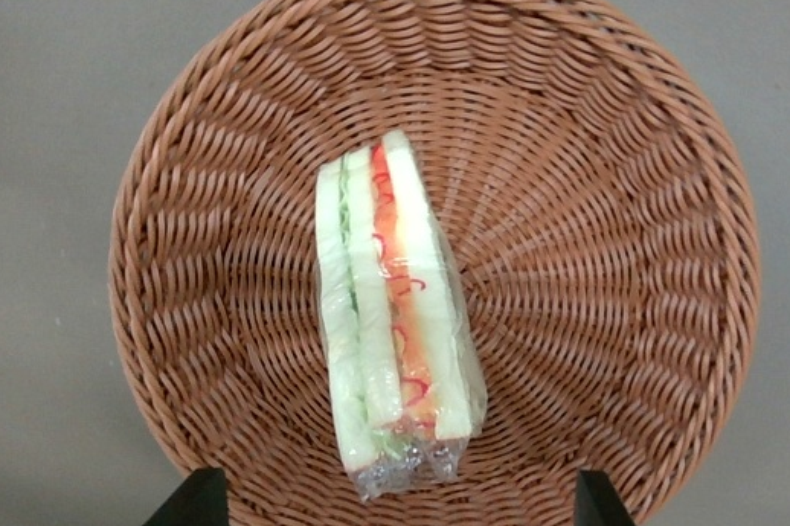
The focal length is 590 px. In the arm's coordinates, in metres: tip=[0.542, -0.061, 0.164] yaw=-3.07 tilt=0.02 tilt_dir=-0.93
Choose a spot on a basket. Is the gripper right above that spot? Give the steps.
Basket: pixel (586, 182)
Where the gripper would land: (414, 430)
Offset right in the picture ≈ 0.081 m
Offset up in the picture ≈ 0.084 m
Picture right, in the arm's axes = (cos(yaw), sin(yaw)) = (cos(-3.07), sin(-3.07)) = (-0.997, -0.072)
Picture up, in the arm's axes = (-sin(yaw), cos(yaw)) = (0.072, -0.997)
Move = offset right × picture right + offset up × picture up = 0.081 × (-0.997, -0.072) + 0.084 × (0.072, -0.997) = (-0.075, -0.090) m
New position = tip + move = (0.542, -0.061) + (-0.075, -0.090) = (0.467, -0.151) m
Length of the move = √((-0.075)² + (-0.090)²) = 0.117 m
Lined up (within 0.02 m)? 0.117 ≥ 0.02, so no
